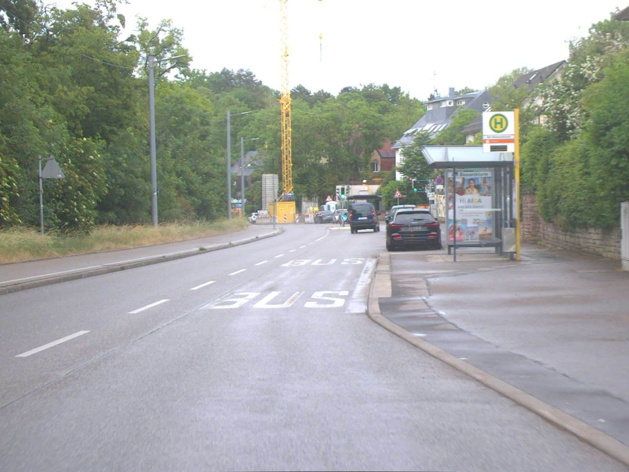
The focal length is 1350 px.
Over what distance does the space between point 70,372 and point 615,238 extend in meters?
20.5

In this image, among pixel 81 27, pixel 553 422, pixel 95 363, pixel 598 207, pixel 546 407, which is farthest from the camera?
pixel 81 27

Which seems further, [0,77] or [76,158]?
[76,158]

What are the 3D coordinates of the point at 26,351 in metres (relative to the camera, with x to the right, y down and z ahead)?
(-3.01, 1.20, 14.12)

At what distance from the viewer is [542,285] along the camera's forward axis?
21.1 m

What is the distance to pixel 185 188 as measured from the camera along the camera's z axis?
77.0m

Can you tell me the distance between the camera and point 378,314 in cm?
1855

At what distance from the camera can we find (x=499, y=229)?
3610 cm

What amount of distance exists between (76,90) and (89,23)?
37.7 ft

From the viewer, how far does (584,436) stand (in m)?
8.73

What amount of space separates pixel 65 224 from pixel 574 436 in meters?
40.1

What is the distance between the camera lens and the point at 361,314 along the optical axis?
1877 cm

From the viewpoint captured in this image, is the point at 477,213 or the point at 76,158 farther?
the point at 76,158

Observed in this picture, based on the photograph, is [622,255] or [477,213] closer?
[622,255]

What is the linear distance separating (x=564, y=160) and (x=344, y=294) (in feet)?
52.7

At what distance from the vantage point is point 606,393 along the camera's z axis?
10.4m

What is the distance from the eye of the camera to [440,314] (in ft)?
57.7

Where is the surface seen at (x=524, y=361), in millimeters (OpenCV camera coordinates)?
(1959, 1160, 12565)

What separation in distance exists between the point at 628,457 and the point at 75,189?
1734 inches

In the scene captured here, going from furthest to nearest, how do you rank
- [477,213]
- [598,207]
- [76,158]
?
[76,158] → [477,213] → [598,207]

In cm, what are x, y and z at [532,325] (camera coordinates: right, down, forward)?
(258, 104, 1587)

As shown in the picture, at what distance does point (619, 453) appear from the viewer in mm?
8084

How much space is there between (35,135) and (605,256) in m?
20.9
